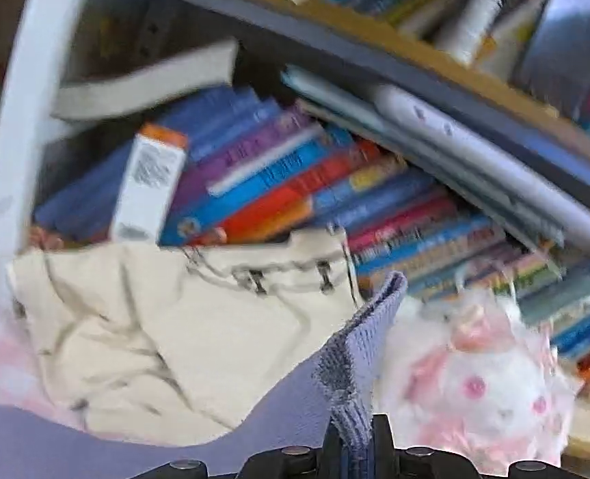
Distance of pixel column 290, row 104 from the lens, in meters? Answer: Approximately 0.436 m
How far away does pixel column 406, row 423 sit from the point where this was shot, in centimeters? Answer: Approximately 37.7 cm
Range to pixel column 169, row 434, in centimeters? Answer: Approximately 34.5 cm
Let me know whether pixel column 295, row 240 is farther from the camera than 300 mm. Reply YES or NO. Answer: YES
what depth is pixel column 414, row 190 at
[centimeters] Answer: Approximately 44.9 cm
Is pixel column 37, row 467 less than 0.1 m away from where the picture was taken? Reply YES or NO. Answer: NO
